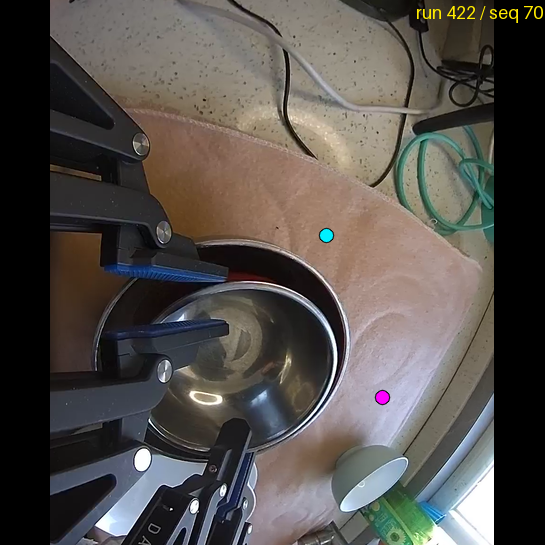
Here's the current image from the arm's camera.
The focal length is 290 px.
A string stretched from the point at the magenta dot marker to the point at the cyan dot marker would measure 20.9 centimetres.
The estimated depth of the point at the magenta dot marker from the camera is 29.4 centimetres.
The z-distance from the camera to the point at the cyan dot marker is 21.2 centimetres.
